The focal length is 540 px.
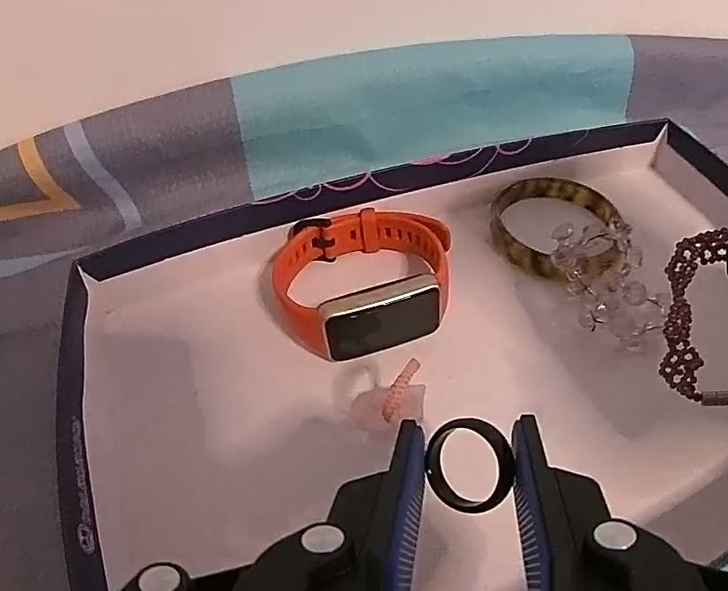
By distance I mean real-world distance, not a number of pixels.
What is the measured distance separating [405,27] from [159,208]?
0.168 meters

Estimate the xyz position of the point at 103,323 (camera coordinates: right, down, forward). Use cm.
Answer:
(-10.9, 1.1, 20.6)

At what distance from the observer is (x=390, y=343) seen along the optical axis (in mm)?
192

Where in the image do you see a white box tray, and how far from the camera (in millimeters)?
(68, 390), 161 millimeters

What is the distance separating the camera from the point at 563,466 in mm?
158

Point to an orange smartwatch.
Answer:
[363, 283]

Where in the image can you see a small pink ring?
[389, 403]

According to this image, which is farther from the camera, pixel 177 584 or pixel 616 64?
pixel 616 64

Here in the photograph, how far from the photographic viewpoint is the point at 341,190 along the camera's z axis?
0.220 m

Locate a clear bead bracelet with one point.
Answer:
(613, 292)

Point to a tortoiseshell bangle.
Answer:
(552, 225)

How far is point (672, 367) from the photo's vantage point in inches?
5.66

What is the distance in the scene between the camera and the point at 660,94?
0.324 metres

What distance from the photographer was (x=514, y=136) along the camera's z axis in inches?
12.38

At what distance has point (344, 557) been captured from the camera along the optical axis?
77 mm

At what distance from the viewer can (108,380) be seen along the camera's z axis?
0.191 metres

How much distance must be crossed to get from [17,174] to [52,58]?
2.45 inches

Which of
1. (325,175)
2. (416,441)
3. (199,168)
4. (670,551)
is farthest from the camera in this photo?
(325,175)

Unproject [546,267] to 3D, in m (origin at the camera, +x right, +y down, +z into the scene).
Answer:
(0.074, -0.012, 0.210)

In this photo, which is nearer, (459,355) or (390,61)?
(459,355)

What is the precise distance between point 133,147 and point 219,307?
0.366 feet

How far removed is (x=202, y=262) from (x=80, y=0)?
0.500 ft

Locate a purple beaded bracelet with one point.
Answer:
(680, 336)
